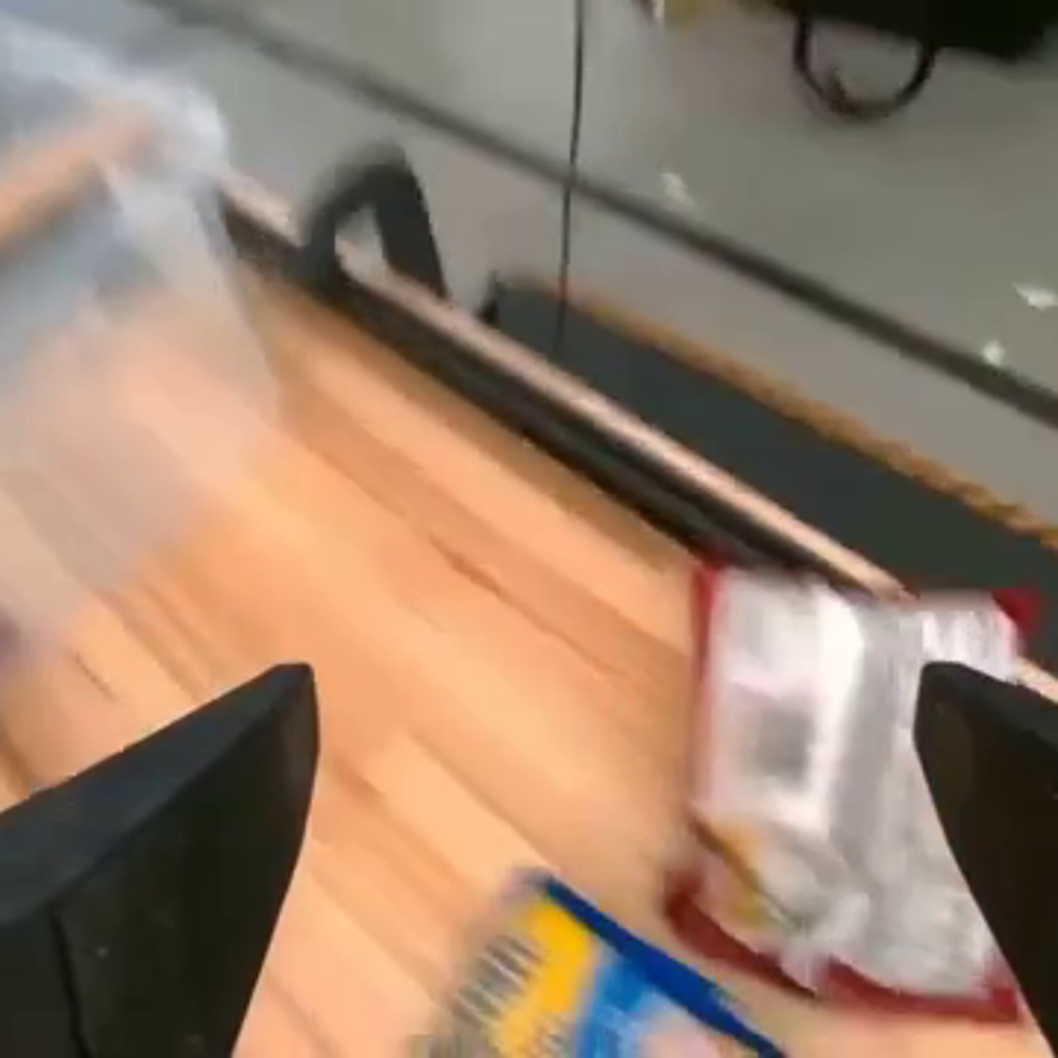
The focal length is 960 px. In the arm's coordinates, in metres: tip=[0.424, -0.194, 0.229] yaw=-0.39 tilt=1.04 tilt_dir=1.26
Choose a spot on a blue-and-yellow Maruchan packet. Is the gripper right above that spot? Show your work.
Blue-and-yellow Maruchan packet: at (577, 994)
Spot straight below the gripper: below the picture
Error right in the picture: about -0.025 m
Error up in the picture: about 0.014 m
Picture right, in the arm's axes = (cos(yaw), sin(yaw)) = (cos(-0.39), sin(-0.39)) = (0.925, -0.380)
Picture up, in the arm's axes = (-sin(yaw), cos(yaw)) = (0.380, 0.925)
Move = error right * picture right + error up * picture up = -0.025 * (0.925, -0.380) + 0.014 * (0.380, 0.925) = (-0.018, 0.022) m
Target = tip + move = (0.424, -0.194) + (-0.018, 0.022) = (0.406, -0.172) m
Length of the move = sqrt((-0.018)^2 + 0.022^2) = 0.028 m
Lined up (within 0.02 m)? 0.028 >= 0.02, so no
